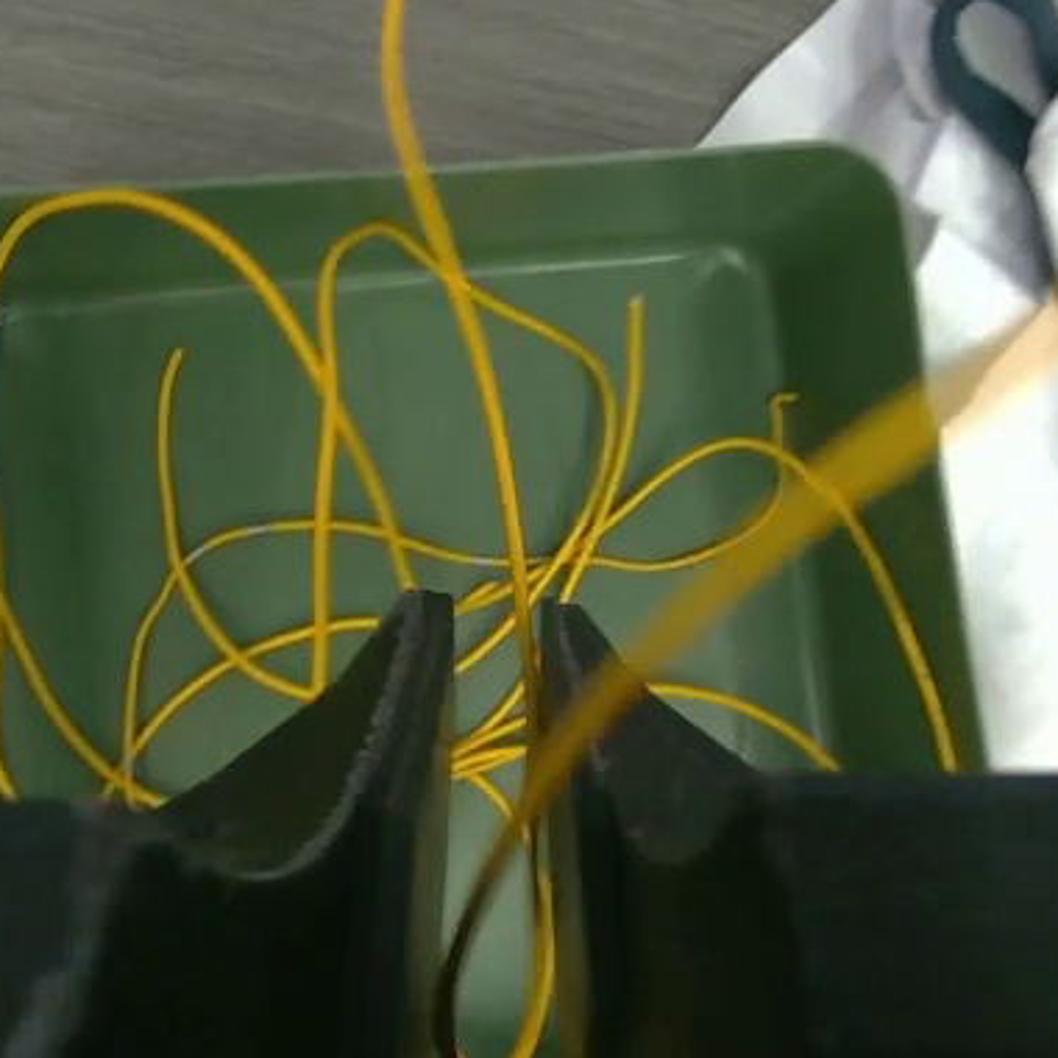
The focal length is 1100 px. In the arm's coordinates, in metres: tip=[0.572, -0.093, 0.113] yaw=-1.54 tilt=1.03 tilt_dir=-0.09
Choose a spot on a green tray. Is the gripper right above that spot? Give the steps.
Green tray: at (758, 251)
Where the gripper would land: (415, 628)
Gap right in the picture ≈ 0.075 m
Gap up in the picture ≈ 0.085 m
Picture right, in the arm's axes = (cos(yaw), sin(yaw)) = (cos(-1.54), sin(-1.54)) = (0.031, -1.000)
Picture up, in the arm's axes = (-sin(yaw), cos(yaw)) = (1.000, 0.031)
Move = gap right × picture right + gap up × picture up = 0.075 × (0.031, -1.000) + 0.085 × (1.000, 0.031) = (0.087, -0.072) m
Target = tip + move = (0.572, -0.093) + (0.087, -0.072) = (0.659, -0.165) m
Distance to move = √(0.087² + (-0.072)²) = 0.113 m
Lined up (within 0.02 m)? 0.113 ≥ 0.02, so no
